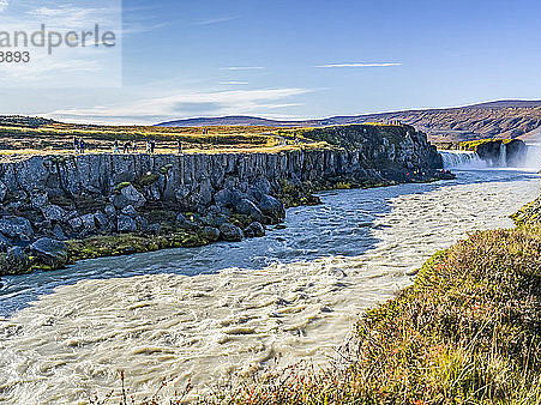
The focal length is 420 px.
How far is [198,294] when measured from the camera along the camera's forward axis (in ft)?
51.2

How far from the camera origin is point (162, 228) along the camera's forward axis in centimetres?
2398

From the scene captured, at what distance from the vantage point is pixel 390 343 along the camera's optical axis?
7127mm

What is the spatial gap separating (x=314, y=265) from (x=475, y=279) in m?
10.0

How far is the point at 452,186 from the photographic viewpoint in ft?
180

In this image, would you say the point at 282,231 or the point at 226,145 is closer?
the point at 282,231

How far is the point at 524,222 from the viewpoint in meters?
24.4

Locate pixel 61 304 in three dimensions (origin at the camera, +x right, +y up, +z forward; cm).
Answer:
(-701, -346, 1486)

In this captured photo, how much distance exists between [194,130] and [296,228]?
184ft

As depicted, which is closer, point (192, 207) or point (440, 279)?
point (440, 279)

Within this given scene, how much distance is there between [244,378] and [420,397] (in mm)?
5324

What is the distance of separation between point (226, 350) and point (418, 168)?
63582 millimetres

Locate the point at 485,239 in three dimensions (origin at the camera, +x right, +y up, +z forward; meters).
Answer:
(6.46, -1.10, 12.32)

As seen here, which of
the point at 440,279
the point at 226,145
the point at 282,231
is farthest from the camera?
the point at 226,145

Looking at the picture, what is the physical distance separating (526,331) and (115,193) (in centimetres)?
2327

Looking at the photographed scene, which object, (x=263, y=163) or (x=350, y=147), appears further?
(x=350, y=147)

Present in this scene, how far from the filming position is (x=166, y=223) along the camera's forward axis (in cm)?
2462

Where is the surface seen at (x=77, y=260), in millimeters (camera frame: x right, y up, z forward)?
(-8703, -2634, 19876)

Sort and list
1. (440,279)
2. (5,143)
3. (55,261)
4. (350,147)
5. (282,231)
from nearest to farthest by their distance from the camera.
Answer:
(440,279) → (55,261) → (282,231) → (5,143) → (350,147)

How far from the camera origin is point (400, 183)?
5863 centimetres

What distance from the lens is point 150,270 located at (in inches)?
731

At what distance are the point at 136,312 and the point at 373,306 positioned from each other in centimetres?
773

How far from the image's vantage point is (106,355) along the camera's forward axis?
37.0 feet
